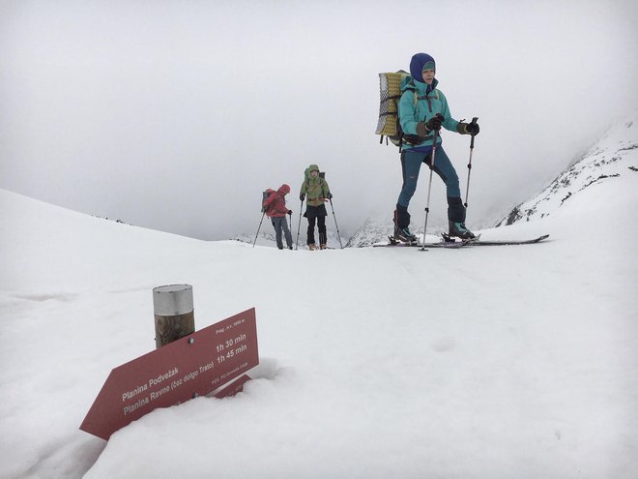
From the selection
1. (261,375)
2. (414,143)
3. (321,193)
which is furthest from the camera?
(321,193)

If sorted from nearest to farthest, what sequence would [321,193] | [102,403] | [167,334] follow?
[102,403]
[167,334]
[321,193]

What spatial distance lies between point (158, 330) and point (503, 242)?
5.91 metres

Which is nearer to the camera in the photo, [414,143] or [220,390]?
[220,390]

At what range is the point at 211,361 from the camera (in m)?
2.08

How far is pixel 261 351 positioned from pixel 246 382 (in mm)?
444

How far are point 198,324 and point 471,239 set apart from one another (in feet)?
16.9

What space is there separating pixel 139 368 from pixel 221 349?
1.58 feet

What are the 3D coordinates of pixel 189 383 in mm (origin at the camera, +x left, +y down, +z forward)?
(701, 783, 2002)

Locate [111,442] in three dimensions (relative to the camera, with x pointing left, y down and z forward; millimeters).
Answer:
(932, 912, 1656)

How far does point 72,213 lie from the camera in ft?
25.0

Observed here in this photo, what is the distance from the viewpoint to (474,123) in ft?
20.9

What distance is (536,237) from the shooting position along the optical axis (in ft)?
22.5

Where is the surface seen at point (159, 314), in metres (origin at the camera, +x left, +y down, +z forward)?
(0.84, 0.40, 1.95)

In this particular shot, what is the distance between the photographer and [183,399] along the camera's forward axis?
1986 millimetres

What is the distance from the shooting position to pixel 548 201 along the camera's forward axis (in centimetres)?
7700

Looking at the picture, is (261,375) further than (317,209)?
No

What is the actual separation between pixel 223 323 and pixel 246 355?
310 mm

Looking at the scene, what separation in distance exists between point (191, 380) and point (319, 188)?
9308 mm

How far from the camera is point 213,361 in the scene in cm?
209

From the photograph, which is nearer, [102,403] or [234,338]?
[102,403]

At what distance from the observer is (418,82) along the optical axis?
6492mm

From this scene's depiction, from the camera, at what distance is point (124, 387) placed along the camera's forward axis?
172 centimetres
